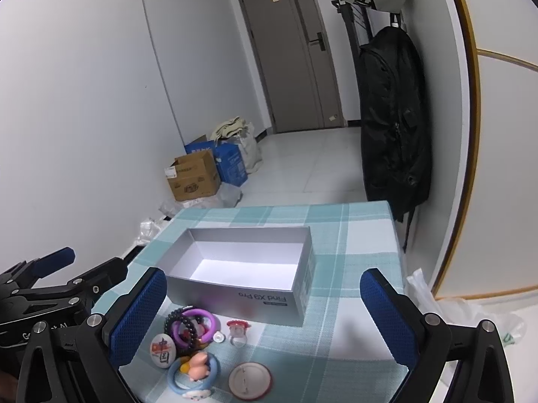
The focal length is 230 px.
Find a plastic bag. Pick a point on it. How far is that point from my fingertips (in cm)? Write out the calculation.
Where the fingertips would meet: at (266, 266), depth ≈ 12.9 cm
Plastic bag: at (228, 194), depth ≈ 132.2 cm
Forward = object depth − fingertip depth = 132.2 − 12.9 = 119.3 cm
Right of the fingertips ≈ -21.1 cm
Down from the fingertips ≈ -8.1 cm
Distance = √(forward² + right² + down²) = √(119.3² + (-21.1)² + (-8.1)²) = 121.4 cm
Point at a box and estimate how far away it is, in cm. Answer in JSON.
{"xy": [249, 273], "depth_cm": 30.3}
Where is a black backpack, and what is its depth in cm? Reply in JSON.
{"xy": [394, 106], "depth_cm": 37.2}
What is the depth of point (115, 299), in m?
0.298
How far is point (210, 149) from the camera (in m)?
1.331
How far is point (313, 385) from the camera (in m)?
0.153
